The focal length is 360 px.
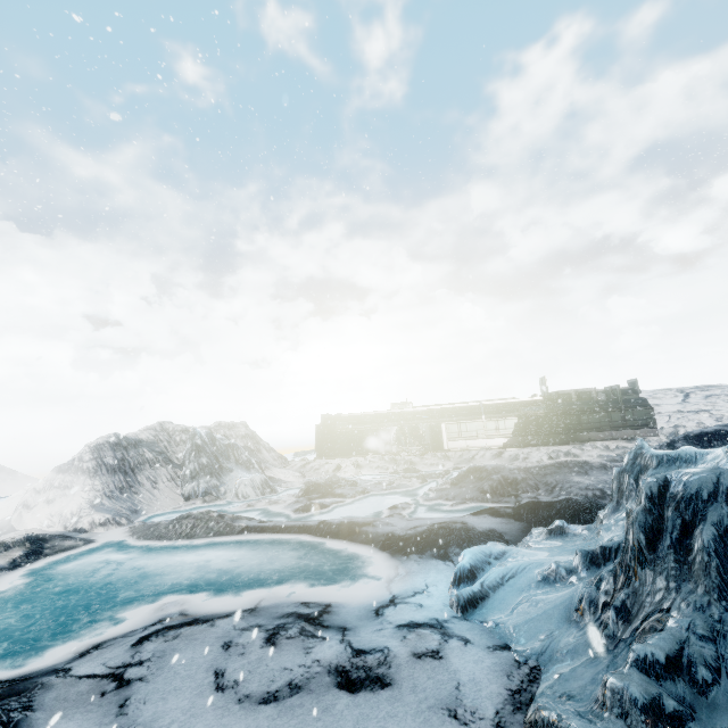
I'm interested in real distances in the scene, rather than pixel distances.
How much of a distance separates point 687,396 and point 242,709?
62.8m

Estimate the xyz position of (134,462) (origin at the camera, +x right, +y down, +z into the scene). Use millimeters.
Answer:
(-16313, 7003, 25906)

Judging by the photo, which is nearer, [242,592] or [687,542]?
[687,542]

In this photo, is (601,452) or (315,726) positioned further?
(601,452)

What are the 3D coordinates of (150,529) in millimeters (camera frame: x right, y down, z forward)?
(-10236, 7943, 17469)

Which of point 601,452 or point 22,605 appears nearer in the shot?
point 22,605

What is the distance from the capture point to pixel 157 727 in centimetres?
559

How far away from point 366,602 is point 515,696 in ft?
15.1

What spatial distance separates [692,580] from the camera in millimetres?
4668

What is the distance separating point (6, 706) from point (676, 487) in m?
11.2

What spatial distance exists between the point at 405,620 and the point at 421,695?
219cm

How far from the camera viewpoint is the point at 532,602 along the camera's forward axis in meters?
7.37

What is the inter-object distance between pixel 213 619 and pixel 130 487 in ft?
63.9

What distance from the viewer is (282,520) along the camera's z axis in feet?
62.4

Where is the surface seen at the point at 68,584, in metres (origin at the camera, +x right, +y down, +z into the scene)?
(-10.40, 7.75, 12.82)

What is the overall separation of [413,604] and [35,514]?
2319 cm

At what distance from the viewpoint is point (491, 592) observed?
8.34 m

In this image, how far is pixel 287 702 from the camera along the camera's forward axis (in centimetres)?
580

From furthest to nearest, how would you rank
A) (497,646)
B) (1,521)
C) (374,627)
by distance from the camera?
(1,521), (374,627), (497,646)

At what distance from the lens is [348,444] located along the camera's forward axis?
39.4m

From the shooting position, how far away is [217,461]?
29297 mm

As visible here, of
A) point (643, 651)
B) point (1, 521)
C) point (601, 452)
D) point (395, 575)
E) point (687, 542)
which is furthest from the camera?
point (601, 452)

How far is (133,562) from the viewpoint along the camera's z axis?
14609 millimetres
